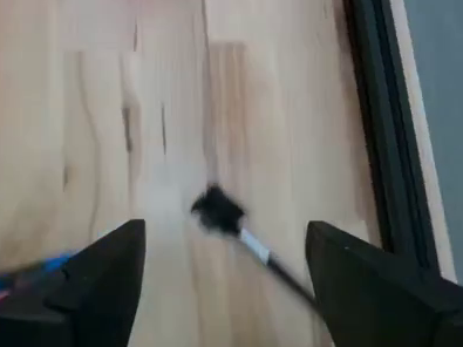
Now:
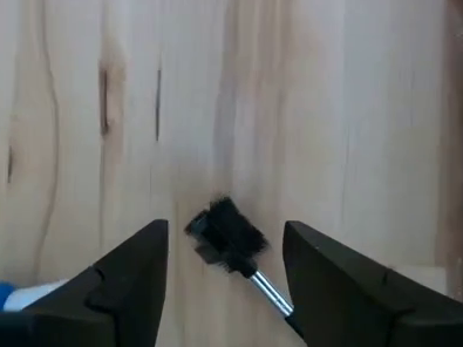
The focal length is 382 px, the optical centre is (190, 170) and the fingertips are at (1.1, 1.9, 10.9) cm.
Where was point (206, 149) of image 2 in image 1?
[199, 155]
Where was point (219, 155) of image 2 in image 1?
[208, 159]
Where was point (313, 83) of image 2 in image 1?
[264, 112]
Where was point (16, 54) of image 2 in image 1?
[65, 103]
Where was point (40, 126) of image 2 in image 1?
[84, 148]
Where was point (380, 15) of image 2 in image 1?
[300, 67]
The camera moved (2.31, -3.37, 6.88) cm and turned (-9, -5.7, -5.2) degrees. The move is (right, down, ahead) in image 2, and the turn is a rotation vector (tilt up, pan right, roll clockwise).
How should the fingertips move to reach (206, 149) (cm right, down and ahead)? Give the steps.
In image 1: (199, 155)
Lens distortion: small
Corrected for the turn = (199, 155) rotated by (9, 5.7, 5.2) degrees = (242, 96)
Shift in y = 96 − 149 = -53 px
Pixels from centre = 96 − 170 = -74 px
Depth = (focal length × move down − pixels from centre × move ahead) / shift = (382 × (-3.37) − (-74) × 6.88) / (-53) = (-1287.34 − (-509.12)) / (-53) = -778.22 / (-53) = 14.7 cm
Right of the camera = (x − centre x) × depth / focal length = (206 − 190) × 14.7 / 382 = 0.6 cm
Down from the camera = (y − centre y) × depth / focal length = (149 − 170) × 14.7 / 382 = -0.8 cm
From the fingertips = (right, down, depth) − fingertips = (0.6, -0.8, 14.7) − (1.1, 1.9, 10.9) = (-0.5, -2.7, 3.8) cm
Between the fingers? no
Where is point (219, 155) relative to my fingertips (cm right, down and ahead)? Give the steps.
In image 1: (208, 159)
Lens distortion: small
Corrected for the turn = (208, 159) rotated by (9, 5.7, 5.2) degrees = (251, 101)
Shift in y = 101 − 155 = -54 px
Pixels from centre = 101 − 170 = -69 px
Depth = (focal length × move down − pixels from centre × move ahead) / shift = (382 × (-3.37) − (-69) × 6.88) / (-54) = (-1287.34 − (-474.72)) / (-54) = -812.62 / (-54) = 15.0 cm
Right of the camera = (x − centre x) × depth / focal length = (219 − 190) × 15.0 / 382 = 1.1 cm
Down from the camera = (y − centre y) × depth / focal length = (155 − 170) × 15.0 / 382 = -0.6 cm
From the fingertips = (right, down, depth) − fingertips = (1.1, -0.6, 15.0) − (1.1, 1.9, 10.9) = (0.0, -2.5, 4.1) cm
Between the fingers? no
